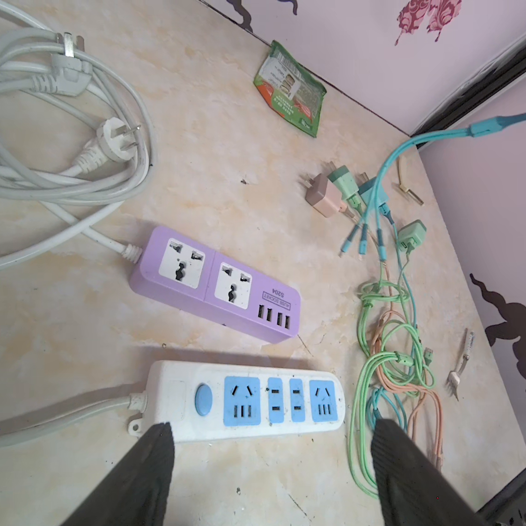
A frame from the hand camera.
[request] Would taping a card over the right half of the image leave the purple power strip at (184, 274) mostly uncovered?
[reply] Yes.
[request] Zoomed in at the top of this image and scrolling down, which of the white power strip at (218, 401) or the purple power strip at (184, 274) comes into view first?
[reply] The purple power strip.
